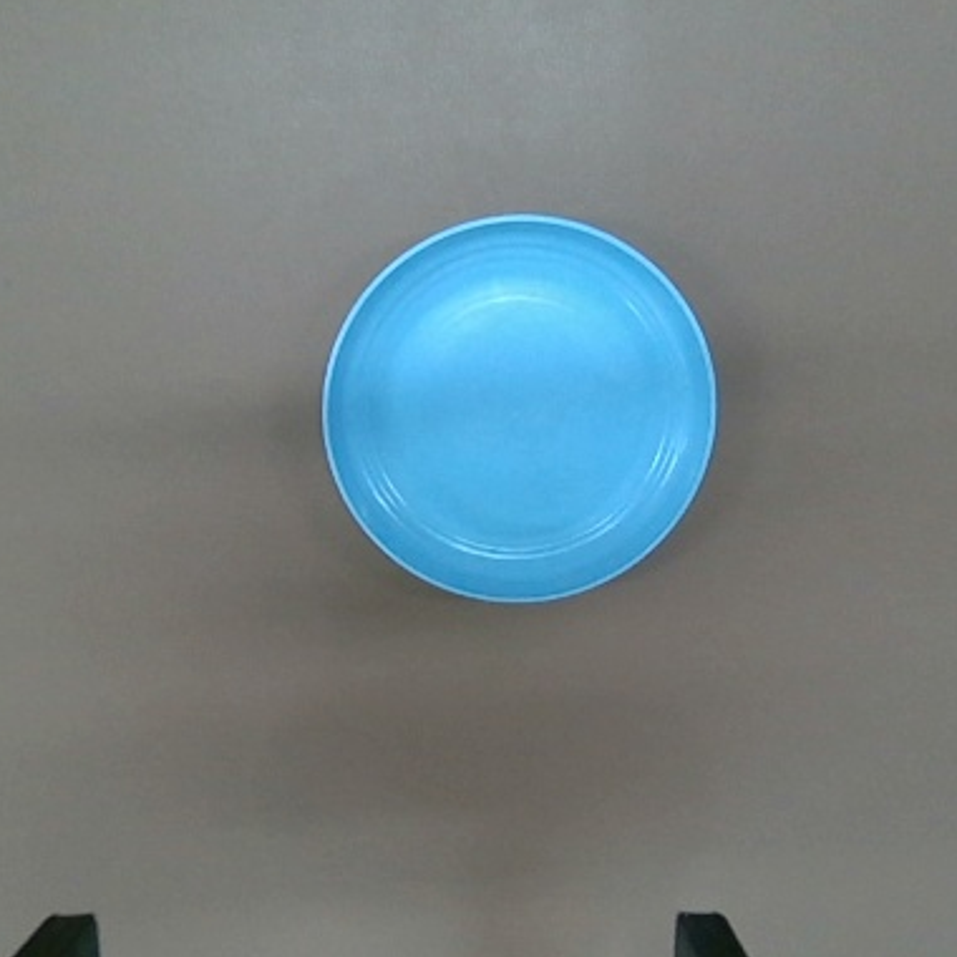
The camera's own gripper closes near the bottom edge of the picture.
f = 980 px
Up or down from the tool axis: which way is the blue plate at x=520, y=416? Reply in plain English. For pointing at the blue plate at x=520, y=416, the required vertical shift in the gripper frame is up.
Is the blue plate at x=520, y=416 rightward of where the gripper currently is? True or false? true
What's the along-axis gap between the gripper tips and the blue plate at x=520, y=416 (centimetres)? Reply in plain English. Ignoring sideways offset, the blue plate at x=520, y=416 is ahead of the fingertips along the gripper's pointing direction by 35.5 centimetres.
